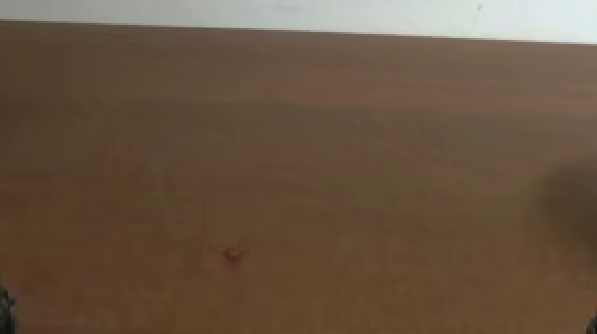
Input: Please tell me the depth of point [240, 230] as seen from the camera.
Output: Approximately 37 centimetres.
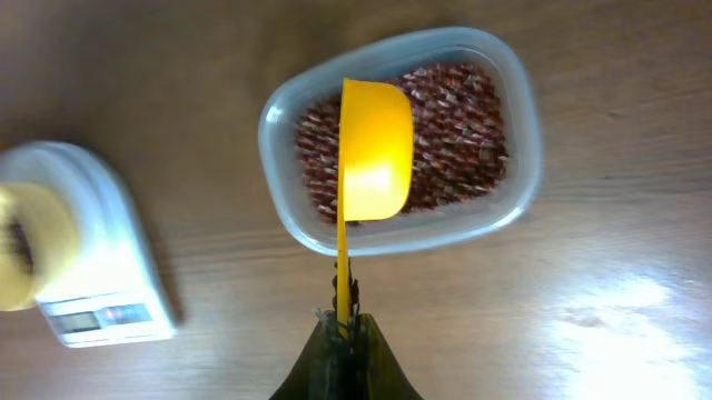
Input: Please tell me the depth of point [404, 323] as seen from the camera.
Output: Approximately 31 centimetres.
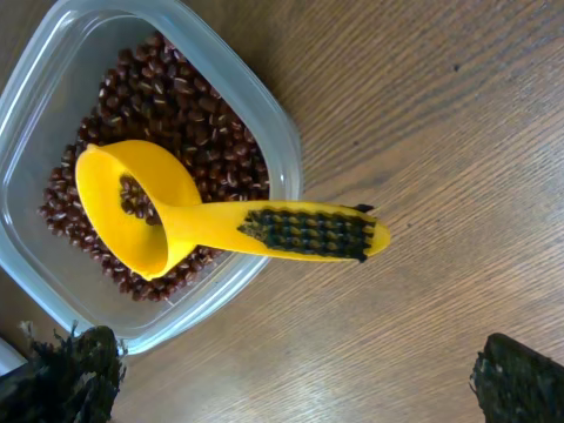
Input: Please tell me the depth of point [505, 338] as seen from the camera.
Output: Approximately 9 centimetres.
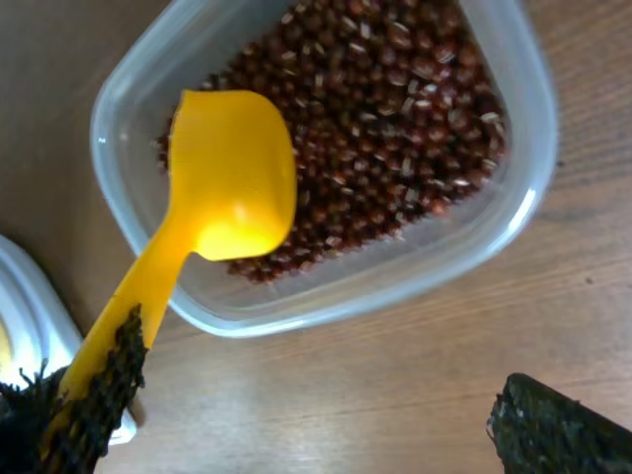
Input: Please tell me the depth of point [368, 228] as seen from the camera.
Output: Approximately 18 centimetres.
